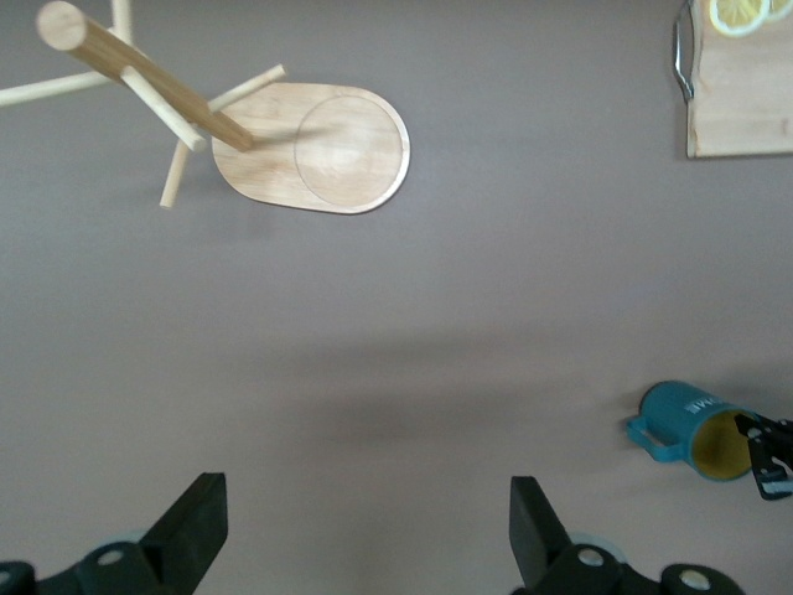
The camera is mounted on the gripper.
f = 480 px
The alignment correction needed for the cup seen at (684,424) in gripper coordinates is 11.9 in to the right and 3.6 in down.
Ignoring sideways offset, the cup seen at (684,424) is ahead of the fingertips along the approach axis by 12.5 in.
